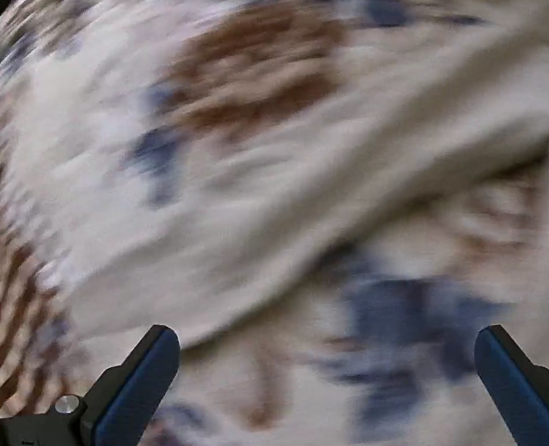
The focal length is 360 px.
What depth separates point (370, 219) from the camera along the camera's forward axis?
0.712 ft

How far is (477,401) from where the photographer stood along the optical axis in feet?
0.549

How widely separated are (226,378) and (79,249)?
0.162 metres

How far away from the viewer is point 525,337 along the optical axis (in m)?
0.171

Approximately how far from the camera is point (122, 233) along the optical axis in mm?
260

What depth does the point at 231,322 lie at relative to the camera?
0.221 meters

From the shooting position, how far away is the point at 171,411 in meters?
0.219

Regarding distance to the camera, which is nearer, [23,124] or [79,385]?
[79,385]

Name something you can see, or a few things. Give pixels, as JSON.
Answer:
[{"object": "floral bedspread", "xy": [264, 70]}]

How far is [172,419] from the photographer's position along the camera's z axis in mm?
217

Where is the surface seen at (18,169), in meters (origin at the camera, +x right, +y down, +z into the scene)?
(-0.293, -0.057, 0.331)

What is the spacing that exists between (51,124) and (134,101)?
0.394ft

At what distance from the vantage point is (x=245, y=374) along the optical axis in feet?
0.697

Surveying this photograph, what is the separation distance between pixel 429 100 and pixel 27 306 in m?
0.377

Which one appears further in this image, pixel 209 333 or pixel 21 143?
pixel 21 143

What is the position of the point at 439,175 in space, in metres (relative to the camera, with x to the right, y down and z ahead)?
(0.104, -0.030, 0.211)

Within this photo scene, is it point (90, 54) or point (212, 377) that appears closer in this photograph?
point (212, 377)

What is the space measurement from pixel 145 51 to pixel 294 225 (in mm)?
241
